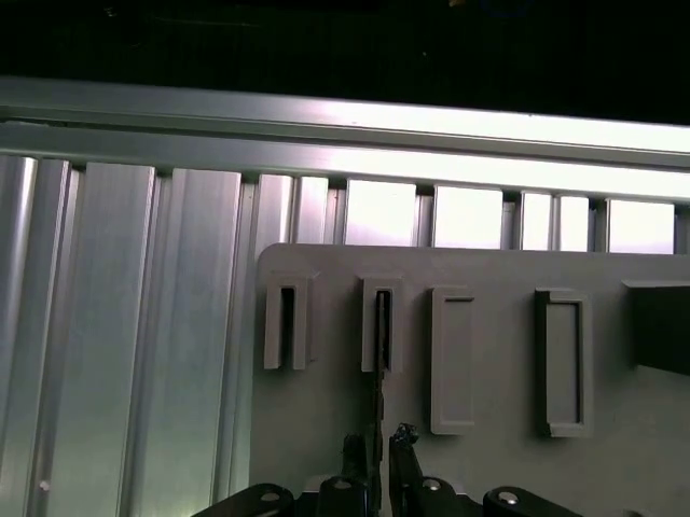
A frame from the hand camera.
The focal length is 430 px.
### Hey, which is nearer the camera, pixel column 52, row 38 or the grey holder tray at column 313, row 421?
The grey holder tray at column 313, row 421.

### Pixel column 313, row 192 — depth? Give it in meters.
About 0.191 m.

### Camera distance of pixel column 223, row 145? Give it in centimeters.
About 19.1 cm.

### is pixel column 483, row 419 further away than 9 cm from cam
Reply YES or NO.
YES.

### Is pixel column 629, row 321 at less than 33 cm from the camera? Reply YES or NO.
YES.

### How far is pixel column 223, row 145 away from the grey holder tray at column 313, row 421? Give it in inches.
About 5.0 in.

